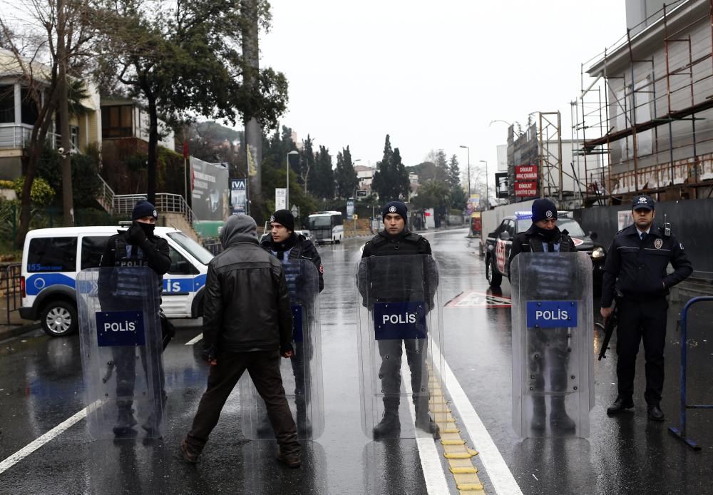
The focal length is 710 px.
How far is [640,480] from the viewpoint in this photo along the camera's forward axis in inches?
184

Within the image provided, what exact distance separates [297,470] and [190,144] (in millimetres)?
67203

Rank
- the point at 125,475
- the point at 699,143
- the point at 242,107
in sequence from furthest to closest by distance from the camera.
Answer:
the point at 242,107, the point at 699,143, the point at 125,475

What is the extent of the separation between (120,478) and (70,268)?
7.62 metres

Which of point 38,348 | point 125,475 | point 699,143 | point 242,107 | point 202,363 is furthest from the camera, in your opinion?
point 242,107

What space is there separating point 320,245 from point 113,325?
54695 mm

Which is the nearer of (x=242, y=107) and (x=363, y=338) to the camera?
(x=363, y=338)

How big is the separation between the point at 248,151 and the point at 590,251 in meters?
37.9

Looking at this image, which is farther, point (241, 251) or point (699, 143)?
point (699, 143)

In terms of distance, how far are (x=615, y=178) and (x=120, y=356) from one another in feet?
80.8

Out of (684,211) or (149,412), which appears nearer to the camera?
(149,412)

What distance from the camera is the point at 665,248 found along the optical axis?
604 centimetres

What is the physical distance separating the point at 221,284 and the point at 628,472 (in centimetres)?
307

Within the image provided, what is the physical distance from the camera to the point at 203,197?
124 feet

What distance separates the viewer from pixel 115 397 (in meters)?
5.95

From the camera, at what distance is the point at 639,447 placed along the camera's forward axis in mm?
5332

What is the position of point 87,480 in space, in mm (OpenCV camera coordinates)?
(-1867, 1615, 4949)

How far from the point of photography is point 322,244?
62.8 meters

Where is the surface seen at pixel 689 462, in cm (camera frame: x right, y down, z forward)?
(234, 151, 500)

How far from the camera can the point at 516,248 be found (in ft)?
20.3

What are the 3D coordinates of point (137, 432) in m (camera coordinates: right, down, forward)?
(-1.82, 1.53, 5.92)

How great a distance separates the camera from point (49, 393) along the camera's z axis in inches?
306

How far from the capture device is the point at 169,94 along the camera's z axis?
29.5 metres
